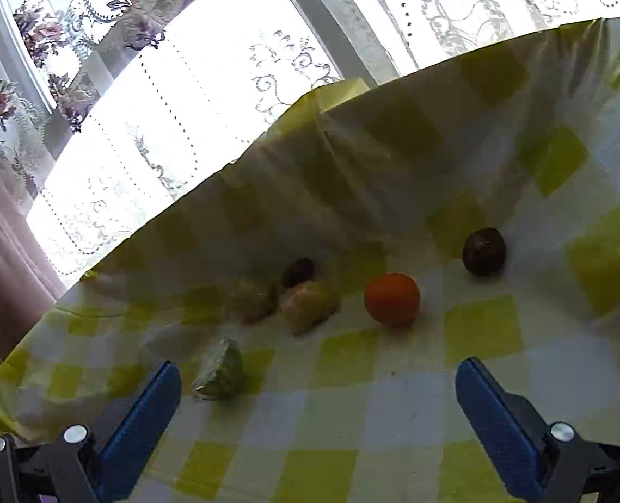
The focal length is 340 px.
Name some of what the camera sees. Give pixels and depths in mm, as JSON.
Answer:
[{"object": "yellowish fruit", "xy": [307, 307], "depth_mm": 327}, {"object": "dark round fruit", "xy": [484, 249], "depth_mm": 243}, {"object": "tablecloth", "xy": [375, 454], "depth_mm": 177}]

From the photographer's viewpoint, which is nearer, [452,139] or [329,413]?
[329,413]

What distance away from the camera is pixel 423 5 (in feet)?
0.913

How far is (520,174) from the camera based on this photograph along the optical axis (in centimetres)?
24.4

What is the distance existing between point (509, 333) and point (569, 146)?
155mm

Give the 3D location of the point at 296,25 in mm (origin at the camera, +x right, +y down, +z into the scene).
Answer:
(-21, -330, 410)

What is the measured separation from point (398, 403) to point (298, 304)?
151 millimetres

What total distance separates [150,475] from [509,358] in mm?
336

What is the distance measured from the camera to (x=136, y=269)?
474mm

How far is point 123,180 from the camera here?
48.5cm

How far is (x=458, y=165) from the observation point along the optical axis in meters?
0.295

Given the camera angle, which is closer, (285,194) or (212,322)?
(285,194)

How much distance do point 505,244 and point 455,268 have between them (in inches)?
2.02

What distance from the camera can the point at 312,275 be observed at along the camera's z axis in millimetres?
379

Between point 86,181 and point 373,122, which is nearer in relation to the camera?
point 373,122

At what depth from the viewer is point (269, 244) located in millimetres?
401

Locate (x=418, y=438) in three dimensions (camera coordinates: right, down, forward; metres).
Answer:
(0.065, 0.111, 0.172)

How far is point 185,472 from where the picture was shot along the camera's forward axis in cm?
23.8
